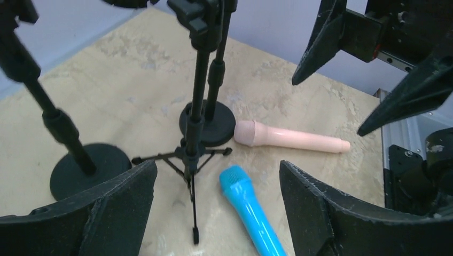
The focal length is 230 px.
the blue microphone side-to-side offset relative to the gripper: Right by 1.8 centimetres.
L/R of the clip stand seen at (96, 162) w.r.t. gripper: Left.
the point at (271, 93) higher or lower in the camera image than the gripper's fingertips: Higher.
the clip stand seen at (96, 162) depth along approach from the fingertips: 11.5 centimetres.
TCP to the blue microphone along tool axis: 8.4 centimetres.
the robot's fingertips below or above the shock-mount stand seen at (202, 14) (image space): Below.
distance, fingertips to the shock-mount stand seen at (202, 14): 10.0 centimetres.
